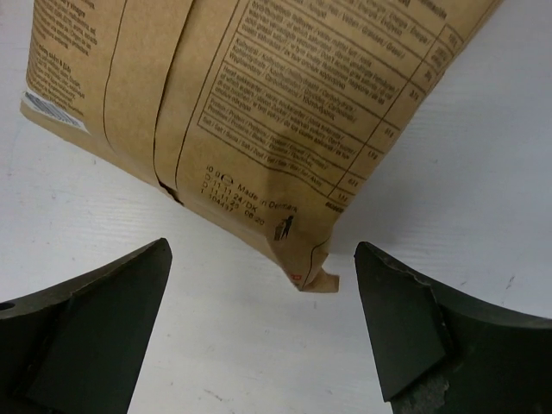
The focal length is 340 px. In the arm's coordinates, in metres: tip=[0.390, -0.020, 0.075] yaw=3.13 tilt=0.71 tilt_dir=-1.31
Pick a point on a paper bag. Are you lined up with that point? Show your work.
Paper bag: at (257, 109)
Where the gripper would land if it went straight down: (261, 249)
Offset right in the picture ≈ 0.005 m
Offset up in the picture ≈ 0.057 m
Picture right, in the arm's axes = (cos(yaw), sin(yaw)) = (cos(3.13), sin(3.13)) = (-1.000, 0.012)
Picture up, in the arm's axes = (-sin(yaw), cos(yaw)) = (-0.012, -1.000)
Move = offset right * picture right + offset up * picture up = 0.005 * (-1.000, 0.012) + 0.057 * (-0.012, -1.000) = (-0.006, -0.057) m
Target = tip + move = (0.390, -0.020) + (-0.006, -0.057) = (0.384, -0.077) m
Distance to move = sqrt((-0.006)^2 + (-0.057)^2) = 0.057 m
Lined up (within 0.02 m)? 0.057 >= 0.02, so no
